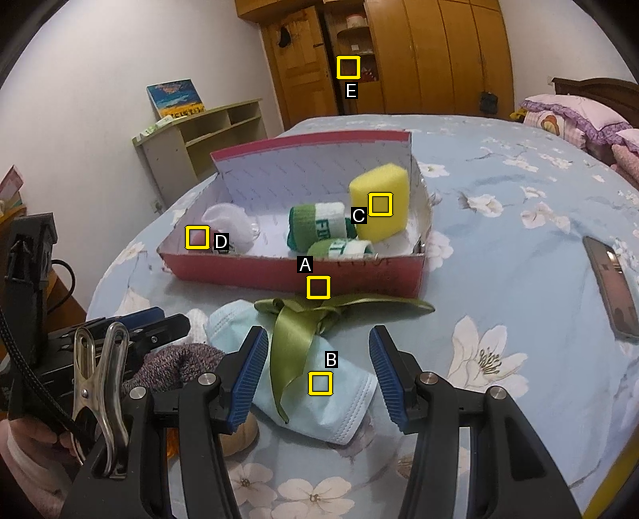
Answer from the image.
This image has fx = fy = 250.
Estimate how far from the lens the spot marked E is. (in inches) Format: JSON {"value_in": 92.6}
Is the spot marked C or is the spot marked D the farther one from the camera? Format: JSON {"value": "spot marked D"}
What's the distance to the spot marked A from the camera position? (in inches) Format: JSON {"value_in": 8.0}
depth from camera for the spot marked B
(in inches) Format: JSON {"value_in": 5.4}
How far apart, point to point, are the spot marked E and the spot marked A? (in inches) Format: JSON {"value_in": 132.9}
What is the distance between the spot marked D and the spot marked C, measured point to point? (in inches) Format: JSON {"value_in": 7.8}
